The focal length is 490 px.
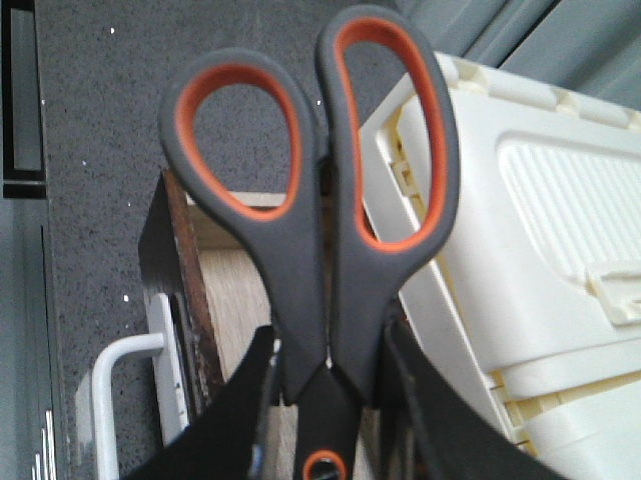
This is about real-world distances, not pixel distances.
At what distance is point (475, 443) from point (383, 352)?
3.5cm

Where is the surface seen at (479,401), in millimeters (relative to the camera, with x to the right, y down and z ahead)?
(62, 69, 199)

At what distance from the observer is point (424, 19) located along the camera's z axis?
92.9 cm

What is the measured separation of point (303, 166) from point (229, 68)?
0.102ft

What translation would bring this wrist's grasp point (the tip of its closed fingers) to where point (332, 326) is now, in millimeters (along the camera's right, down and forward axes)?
(1, -8, 2)

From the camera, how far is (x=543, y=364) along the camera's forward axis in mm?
189

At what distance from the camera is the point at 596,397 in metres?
0.185

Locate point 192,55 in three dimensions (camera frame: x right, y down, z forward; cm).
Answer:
(-15.9, -21.1, 59.7)

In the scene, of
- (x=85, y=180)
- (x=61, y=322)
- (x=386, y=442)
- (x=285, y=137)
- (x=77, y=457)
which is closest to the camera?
(x=386, y=442)

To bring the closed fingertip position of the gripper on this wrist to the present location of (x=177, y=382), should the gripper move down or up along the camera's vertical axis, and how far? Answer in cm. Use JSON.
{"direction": "down", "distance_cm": 3.2}

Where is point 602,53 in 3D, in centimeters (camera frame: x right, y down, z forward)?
(37.3, -23.7, 66.4)

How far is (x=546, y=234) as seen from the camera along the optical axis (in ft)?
0.732

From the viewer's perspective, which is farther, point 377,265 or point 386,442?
point 377,265

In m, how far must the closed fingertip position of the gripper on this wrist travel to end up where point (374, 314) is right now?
0.016

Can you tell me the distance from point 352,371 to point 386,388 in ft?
0.065

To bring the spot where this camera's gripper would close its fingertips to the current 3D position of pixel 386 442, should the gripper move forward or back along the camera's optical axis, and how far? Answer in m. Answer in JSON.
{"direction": "back", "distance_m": 0.018}

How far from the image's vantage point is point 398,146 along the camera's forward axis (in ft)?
0.834

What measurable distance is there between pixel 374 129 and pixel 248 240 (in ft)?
0.531

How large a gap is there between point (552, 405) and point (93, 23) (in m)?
0.575

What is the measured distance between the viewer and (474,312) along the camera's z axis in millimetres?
205

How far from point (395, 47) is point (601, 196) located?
0.189 m

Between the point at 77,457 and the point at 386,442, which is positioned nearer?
the point at 386,442

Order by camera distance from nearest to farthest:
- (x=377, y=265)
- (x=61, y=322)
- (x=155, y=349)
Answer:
(x=377, y=265) → (x=155, y=349) → (x=61, y=322)

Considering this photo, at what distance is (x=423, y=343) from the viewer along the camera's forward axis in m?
0.225

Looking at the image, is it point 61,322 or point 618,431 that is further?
point 61,322

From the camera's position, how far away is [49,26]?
51.1 cm

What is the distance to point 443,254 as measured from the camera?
0.720 feet
